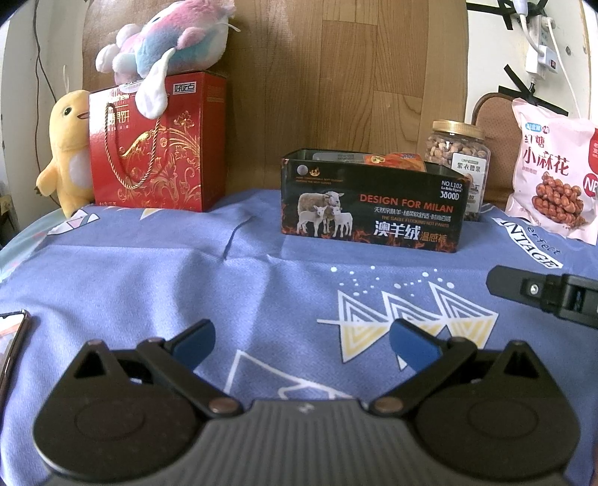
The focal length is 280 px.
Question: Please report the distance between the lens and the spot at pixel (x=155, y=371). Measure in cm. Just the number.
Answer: 7.0

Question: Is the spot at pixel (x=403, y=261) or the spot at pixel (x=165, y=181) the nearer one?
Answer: spot at pixel (x=403, y=261)

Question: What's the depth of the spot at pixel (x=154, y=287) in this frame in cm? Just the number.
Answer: 20.6

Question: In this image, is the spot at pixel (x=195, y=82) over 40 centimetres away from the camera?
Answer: No.

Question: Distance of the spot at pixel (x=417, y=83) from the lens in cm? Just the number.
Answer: 37.8

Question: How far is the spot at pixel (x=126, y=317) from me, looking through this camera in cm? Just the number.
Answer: 17.5

